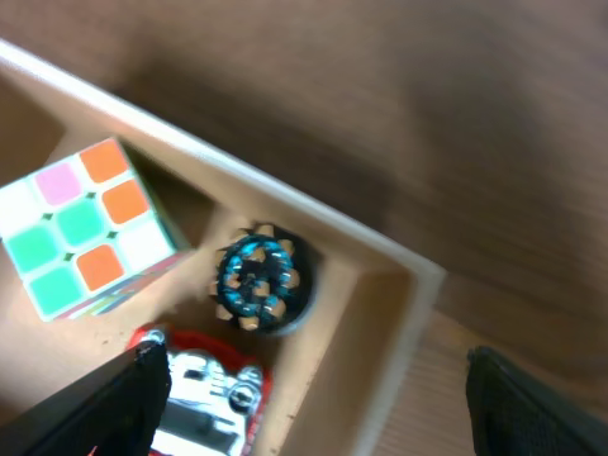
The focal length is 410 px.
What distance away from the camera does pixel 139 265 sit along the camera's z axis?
0.169m

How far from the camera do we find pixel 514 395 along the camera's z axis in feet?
0.236

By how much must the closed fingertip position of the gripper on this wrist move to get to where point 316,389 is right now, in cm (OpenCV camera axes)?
(0.4, 4.9, 11.8)

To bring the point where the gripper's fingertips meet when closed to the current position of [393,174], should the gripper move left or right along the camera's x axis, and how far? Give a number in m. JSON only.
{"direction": "right", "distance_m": 0.053}

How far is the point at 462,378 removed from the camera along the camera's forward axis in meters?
0.239

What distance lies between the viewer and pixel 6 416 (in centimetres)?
20.7

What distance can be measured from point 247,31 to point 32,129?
0.431ft

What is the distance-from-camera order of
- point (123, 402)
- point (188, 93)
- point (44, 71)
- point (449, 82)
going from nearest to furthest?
point (123, 402) → point (44, 71) → point (188, 93) → point (449, 82)

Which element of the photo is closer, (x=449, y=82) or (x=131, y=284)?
(x=131, y=284)

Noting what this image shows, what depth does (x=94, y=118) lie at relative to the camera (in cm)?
16.2

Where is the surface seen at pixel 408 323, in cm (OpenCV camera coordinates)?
(3.6, 3.3, 13.9)

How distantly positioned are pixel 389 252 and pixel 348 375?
2.44 inches

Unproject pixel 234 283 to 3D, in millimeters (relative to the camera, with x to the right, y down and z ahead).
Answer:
(-33, 27, 199)

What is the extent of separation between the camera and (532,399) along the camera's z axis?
68 millimetres

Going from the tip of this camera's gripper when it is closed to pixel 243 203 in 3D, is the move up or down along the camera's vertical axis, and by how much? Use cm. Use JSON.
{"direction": "up", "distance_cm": 4.6}

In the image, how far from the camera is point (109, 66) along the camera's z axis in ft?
0.778

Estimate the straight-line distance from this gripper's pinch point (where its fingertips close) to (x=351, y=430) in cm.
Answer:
5.9

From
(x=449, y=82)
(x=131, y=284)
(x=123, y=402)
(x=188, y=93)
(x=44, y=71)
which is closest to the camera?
(x=123, y=402)

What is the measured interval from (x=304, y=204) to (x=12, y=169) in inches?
6.16

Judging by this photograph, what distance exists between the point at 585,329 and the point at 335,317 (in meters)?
0.161

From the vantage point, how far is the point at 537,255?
0.255 meters

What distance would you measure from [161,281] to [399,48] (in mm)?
204

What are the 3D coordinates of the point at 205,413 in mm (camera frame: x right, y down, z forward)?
(-36, 69, 154)

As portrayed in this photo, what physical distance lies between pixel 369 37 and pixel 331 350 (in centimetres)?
19.3

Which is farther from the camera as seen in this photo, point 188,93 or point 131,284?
point 188,93

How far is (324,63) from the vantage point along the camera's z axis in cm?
25.4

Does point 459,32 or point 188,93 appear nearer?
point 188,93
